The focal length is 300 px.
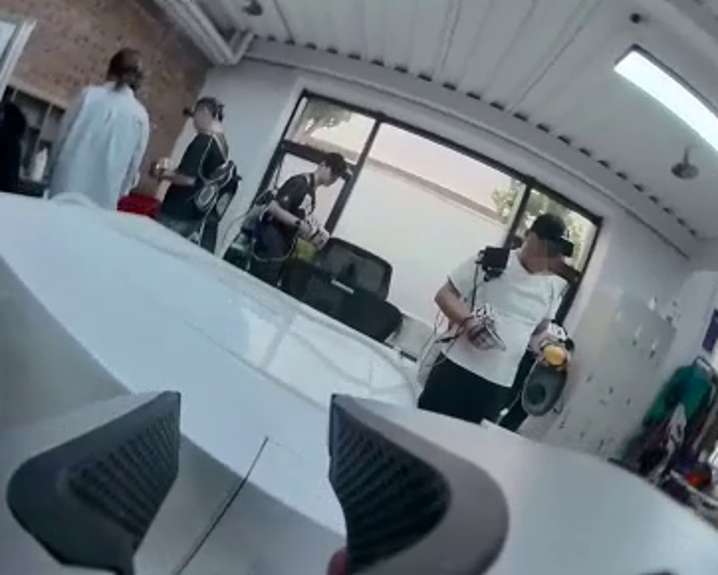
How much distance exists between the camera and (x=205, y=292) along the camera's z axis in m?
0.267

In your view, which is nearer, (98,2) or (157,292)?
(157,292)

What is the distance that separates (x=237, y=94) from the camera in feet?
9.517

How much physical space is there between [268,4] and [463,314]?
9.950 ft

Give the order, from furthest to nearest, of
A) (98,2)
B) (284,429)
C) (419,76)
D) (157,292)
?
(419,76) → (98,2) → (157,292) → (284,429)

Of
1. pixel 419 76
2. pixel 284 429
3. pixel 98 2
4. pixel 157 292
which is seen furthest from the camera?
pixel 419 76

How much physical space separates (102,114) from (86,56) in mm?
1549

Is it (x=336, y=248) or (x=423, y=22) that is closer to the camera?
(x=336, y=248)

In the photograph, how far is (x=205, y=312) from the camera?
0.230m

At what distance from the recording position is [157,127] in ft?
8.163

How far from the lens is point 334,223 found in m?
3.264

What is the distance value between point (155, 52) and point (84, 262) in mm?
3334

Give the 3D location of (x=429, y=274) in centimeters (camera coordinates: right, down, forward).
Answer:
(74.6, -12.9, 331.3)

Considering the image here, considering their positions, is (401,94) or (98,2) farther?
(401,94)

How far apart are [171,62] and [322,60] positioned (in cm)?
164.6

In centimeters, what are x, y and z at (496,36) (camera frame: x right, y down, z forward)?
(112.3, -169.8, 177.8)

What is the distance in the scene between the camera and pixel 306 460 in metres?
0.141

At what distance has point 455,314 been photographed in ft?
4.767

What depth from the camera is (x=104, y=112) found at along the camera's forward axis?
848 mm

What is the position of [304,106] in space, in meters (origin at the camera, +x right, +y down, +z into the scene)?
(-0.528, -2.109, 3.104)

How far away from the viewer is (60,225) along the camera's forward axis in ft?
0.654

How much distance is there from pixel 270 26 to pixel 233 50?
53.5 centimetres

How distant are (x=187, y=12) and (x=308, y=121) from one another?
1.744m
